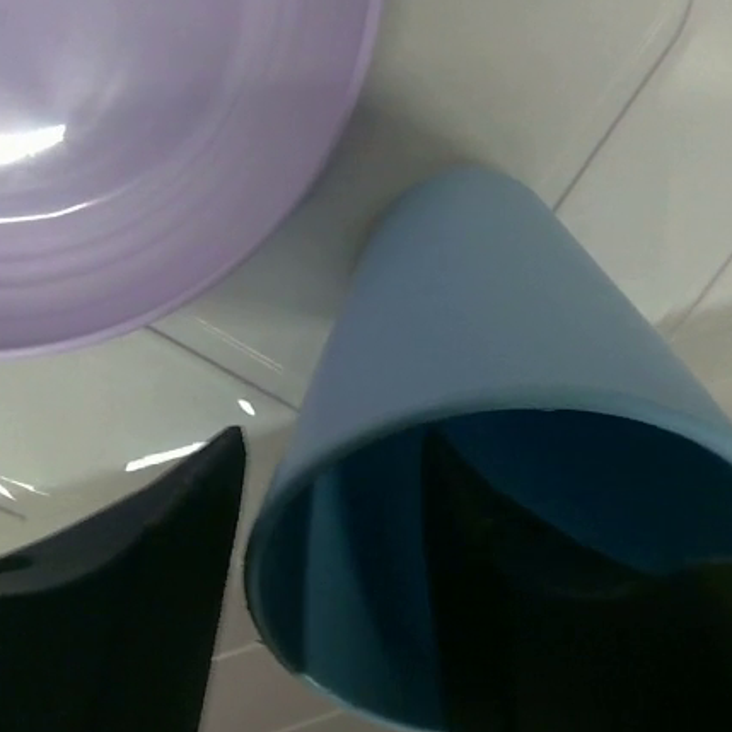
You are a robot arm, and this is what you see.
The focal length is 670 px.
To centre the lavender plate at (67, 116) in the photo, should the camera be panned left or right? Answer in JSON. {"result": "left"}
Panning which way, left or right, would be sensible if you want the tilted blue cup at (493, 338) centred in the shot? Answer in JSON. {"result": "right"}
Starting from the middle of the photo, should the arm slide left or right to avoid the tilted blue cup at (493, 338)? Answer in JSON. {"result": "left"}
